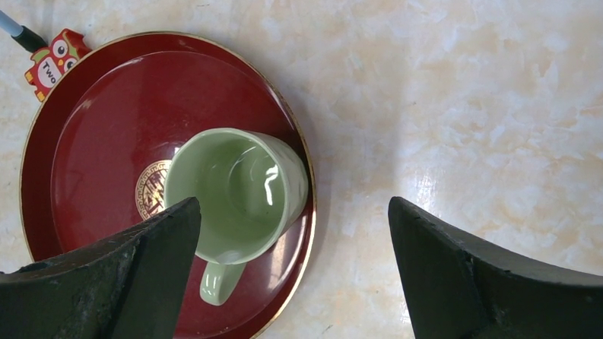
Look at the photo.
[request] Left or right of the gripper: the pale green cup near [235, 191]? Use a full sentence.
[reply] With the gripper as reference, the pale green cup near [235, 191] sits to the left.
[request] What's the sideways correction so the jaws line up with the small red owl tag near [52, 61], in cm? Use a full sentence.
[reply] For the fingers to line up with the small red owl tag near [52, 61], the hand should shift 24.6 centimeters to the left.
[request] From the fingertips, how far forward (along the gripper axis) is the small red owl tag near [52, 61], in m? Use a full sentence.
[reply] Along the tool axis, the small red owl tag near [52, 61] sits beyond the tool tip by 0.204 meters.
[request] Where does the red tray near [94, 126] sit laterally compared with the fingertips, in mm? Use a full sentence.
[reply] The lateral offset of the red tray near [94, 126] from the gripper fingertips is 210 millimeters to the left.
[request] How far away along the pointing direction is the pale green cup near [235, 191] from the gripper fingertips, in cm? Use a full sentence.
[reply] For the fingertips to be even with the pale green cup near [235, 191], the arm must advance 8.9 centimeters.
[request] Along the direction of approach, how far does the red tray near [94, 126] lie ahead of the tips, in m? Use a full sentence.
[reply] In the gripper's forward direction, the gap from the tips to the red tray near [94, 126] measures 0.161 meters.
